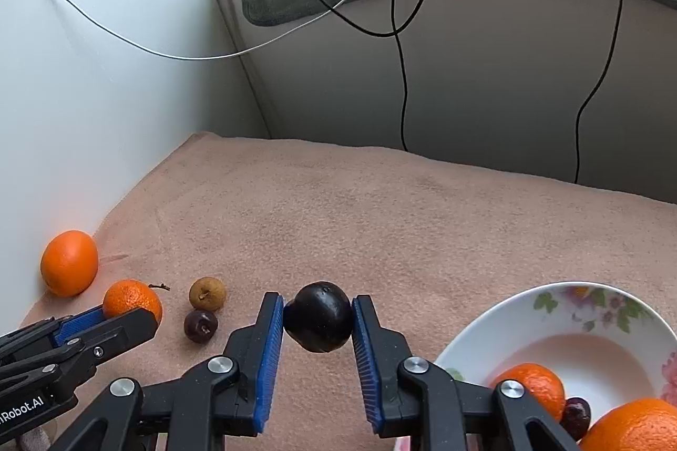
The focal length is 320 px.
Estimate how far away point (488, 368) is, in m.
0.131
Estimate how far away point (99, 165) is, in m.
0.325
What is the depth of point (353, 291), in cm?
20.8
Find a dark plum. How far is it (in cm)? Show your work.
Location: (318, 324)
Endpoints: (296, 294), (346, 341)
Apparent span = sqrt((346 - 296)**2 + (341 - 294)**2) = 69 px
Real span ~ 2.5 cm
Distance from the camera = focal length * real span / apparent span = 320 * 2.5 / 69 = 11.6 cm
